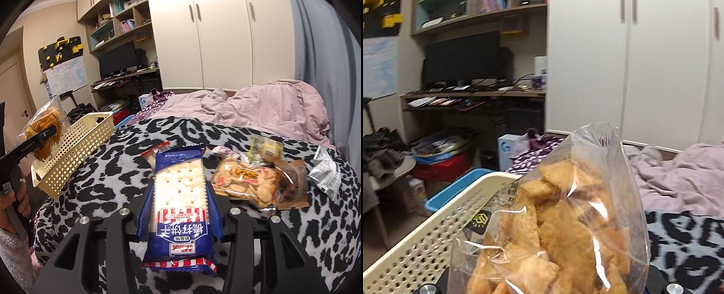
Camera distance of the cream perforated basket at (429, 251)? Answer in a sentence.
Looking through the camera, the cream perforated basket at (429, 251) is about 24 cm away.

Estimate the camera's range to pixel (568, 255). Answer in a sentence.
Pixel (568, 255) appears at a camera distance of 7 cm.

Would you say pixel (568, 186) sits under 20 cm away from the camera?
yes

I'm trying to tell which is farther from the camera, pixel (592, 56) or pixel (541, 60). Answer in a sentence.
Of pixel (592, 56) and pixel (541, 60), the one farther from the camera is pixel (541, 60).

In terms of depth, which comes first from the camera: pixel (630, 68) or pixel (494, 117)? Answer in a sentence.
In the comparison between pixel (630, 68) and pixel (494, 117), the closer to the camera is pixel (630, 68).

